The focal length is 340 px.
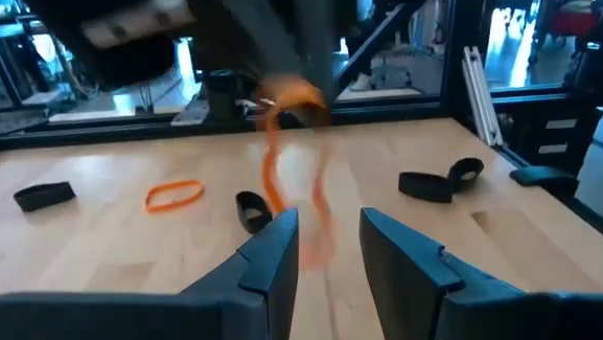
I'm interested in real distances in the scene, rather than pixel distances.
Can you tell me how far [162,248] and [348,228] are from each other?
0.17 m

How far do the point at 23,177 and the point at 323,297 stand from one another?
1.443 feet

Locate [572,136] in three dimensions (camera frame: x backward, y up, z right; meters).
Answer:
(-0.538, 0.054, 0.434)

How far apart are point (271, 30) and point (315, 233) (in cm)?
21.8

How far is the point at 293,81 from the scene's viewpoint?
106 mm

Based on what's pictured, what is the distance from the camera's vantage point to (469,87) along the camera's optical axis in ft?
1.57

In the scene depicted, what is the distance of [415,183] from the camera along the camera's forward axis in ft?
1.11

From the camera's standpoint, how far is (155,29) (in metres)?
0.15

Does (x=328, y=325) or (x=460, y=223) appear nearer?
(x=328, y=325)

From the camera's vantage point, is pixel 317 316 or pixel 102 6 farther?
pixel 317 316

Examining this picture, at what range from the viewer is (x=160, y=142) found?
1.704ft

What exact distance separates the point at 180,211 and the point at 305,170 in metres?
0.15

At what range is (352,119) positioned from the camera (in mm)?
531

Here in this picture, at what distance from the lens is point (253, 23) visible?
0.12m

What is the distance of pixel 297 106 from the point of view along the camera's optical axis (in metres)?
0.11

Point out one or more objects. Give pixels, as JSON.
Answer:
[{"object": "orange rubber band", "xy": [300, 144]}]

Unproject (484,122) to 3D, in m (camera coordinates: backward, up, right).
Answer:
(-0.450, 0.063, 0.244)

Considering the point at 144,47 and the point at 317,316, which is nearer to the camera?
the point at 144,47
